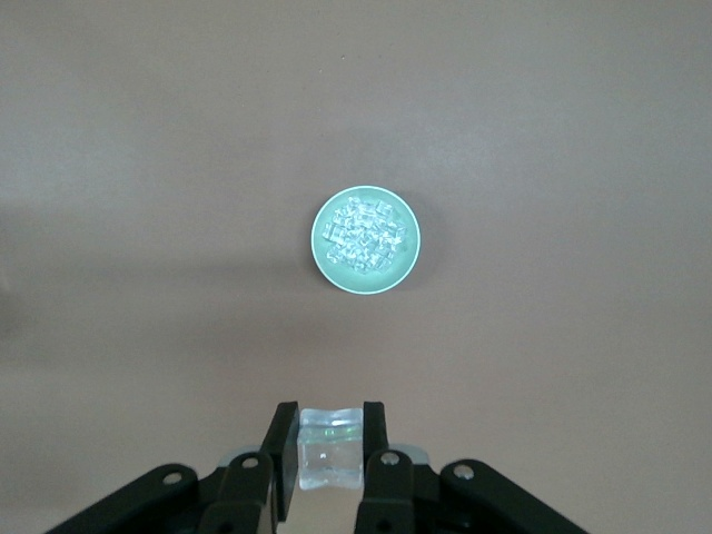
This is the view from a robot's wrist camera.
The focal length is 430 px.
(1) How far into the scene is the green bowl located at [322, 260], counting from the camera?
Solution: 55 centimetres
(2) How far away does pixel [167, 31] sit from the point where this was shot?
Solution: 55 centimetres
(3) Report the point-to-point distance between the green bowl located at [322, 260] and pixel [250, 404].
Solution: 25 centimetres
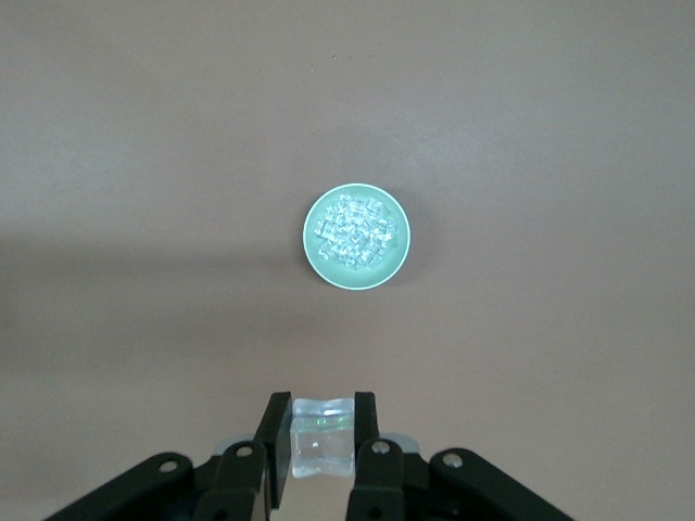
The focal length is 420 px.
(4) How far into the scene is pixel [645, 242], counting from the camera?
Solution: 57 centimetres
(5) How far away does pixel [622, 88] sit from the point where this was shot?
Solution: 54 centimetres
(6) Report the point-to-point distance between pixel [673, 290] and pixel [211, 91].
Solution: 69 centimetres
